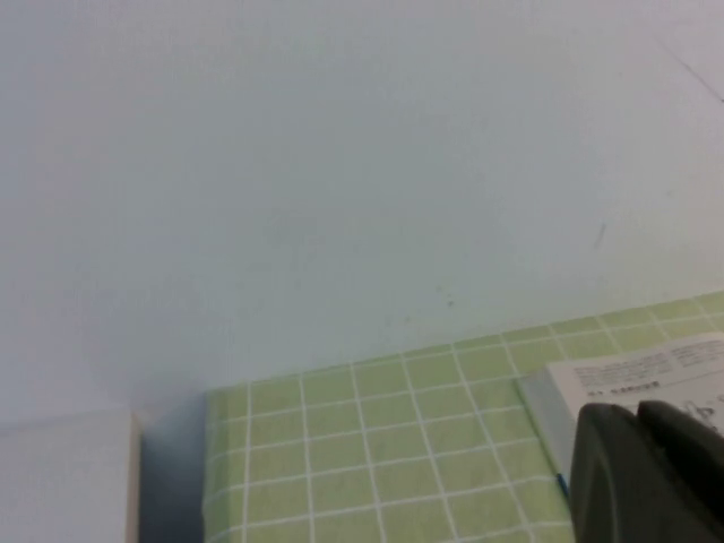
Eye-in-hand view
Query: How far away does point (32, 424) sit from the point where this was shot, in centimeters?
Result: 64 centimeters
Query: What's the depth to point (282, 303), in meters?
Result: 0.61 meters
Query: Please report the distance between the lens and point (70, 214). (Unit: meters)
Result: 0.54 meters
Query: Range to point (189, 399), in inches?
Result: 26 inches
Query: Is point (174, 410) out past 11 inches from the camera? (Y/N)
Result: Y
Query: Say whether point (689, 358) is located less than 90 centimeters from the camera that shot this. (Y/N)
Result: Y
